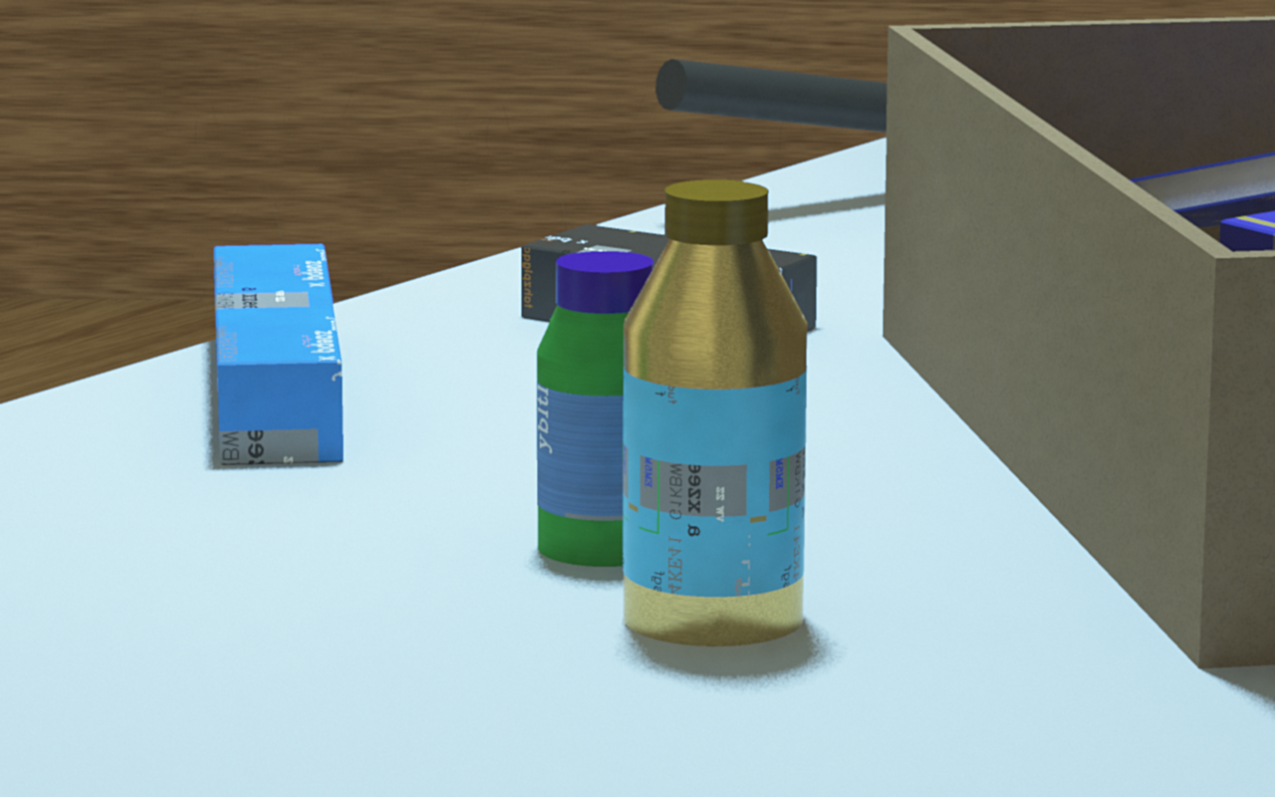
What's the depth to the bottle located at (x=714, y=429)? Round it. 1.1 meters
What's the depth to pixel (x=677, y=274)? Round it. 1.1 meters
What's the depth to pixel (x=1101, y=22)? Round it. 1.5 meters
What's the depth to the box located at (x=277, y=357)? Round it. 1.3 meters
